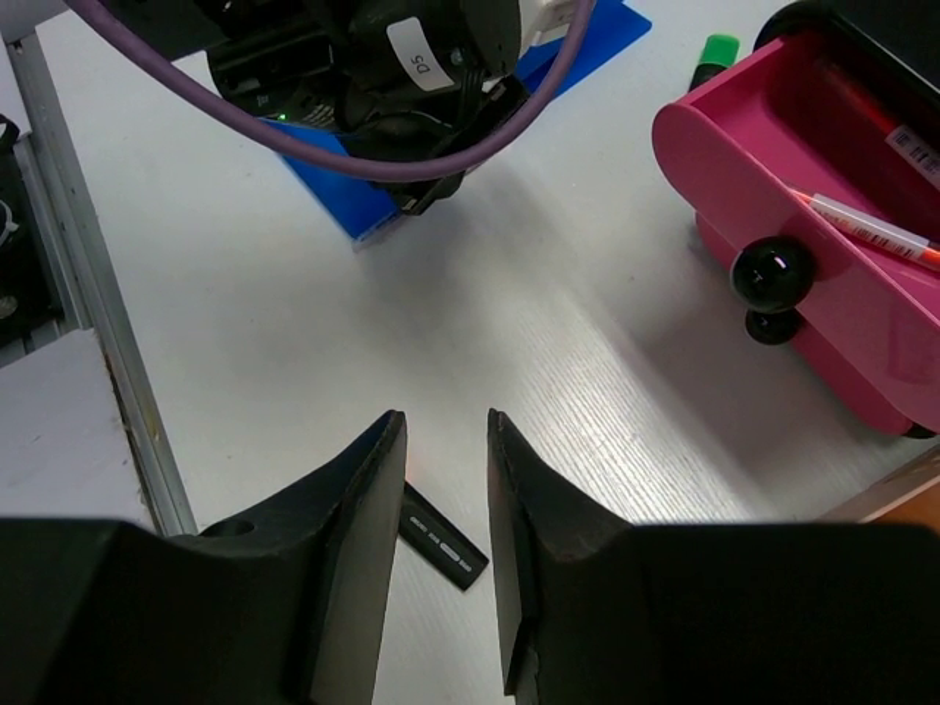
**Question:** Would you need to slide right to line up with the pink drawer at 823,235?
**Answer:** yep

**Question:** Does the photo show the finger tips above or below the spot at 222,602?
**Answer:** above

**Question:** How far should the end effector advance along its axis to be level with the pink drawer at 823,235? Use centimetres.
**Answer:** 9 centimetres

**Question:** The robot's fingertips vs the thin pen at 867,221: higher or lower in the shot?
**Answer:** lower

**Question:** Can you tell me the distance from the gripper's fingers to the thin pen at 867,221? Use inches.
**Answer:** 8 inches

